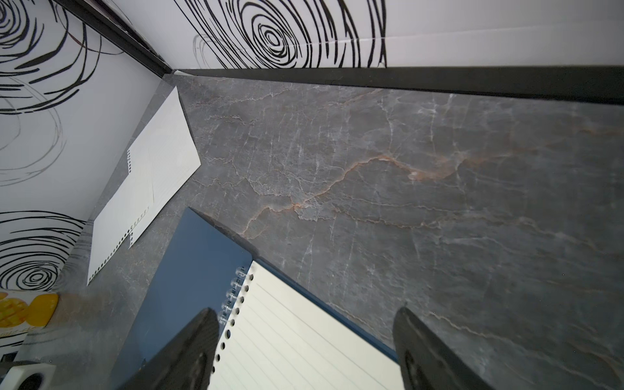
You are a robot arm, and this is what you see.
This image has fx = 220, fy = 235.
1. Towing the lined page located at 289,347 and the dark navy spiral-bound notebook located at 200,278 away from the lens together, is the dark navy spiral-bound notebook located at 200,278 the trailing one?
no
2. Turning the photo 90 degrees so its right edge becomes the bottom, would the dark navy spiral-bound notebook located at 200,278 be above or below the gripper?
above
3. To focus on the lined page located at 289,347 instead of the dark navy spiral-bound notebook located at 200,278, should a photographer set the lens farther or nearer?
nearer
